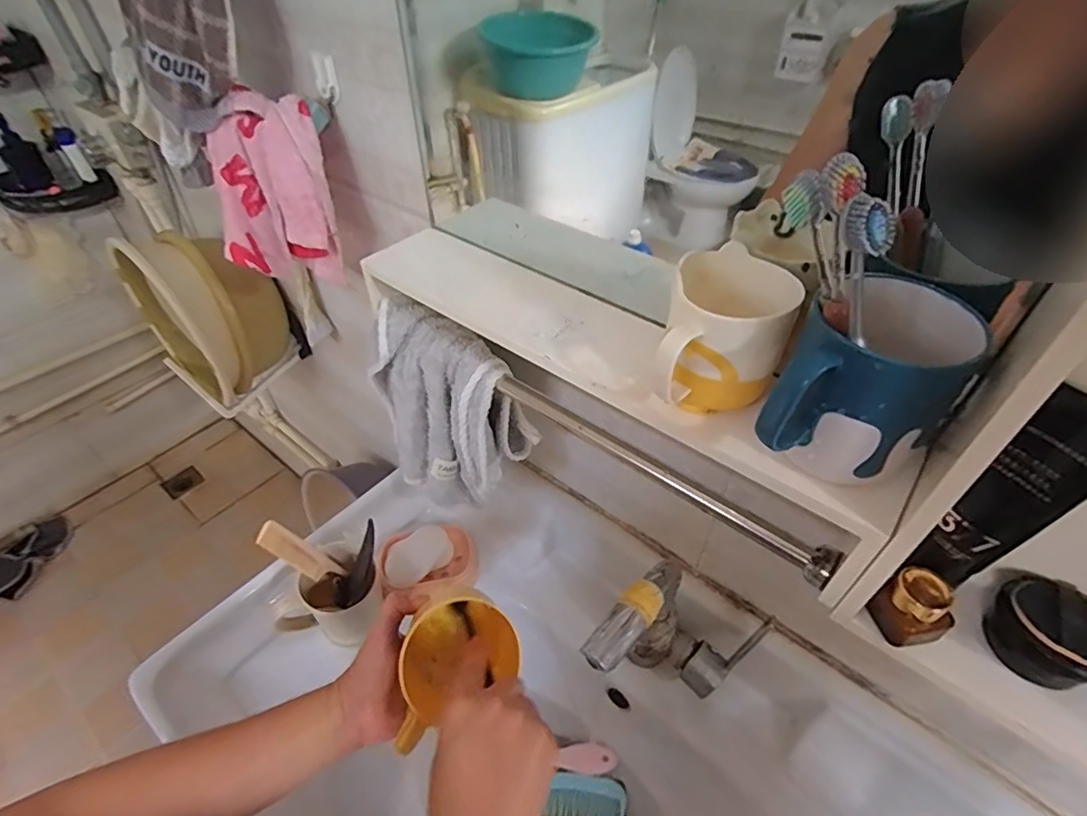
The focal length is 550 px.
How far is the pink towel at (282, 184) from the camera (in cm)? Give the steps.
Edge pixels: (244, 87), (279, 278)
Real size ~ 22.5 cm
Size in pixels = sqrt((279 - 244)**2 + (278 - 87)**2) = 194 px
Distance from the camera = focal length * real size / size in pixels = 550 * 22.5 / 194 = 63.8 cm
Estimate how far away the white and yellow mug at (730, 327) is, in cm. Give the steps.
Edge pixels: (746, 247), (683, 410)
Real size ~ 11.8 cm
Size in pixels = sqrt((746 - 683)**2 + (410 - 247)**2) = 175 px
Distance from the camera = focal length * real size / size in pixels = 550 * 11.8 / 175 = 37.1 cm
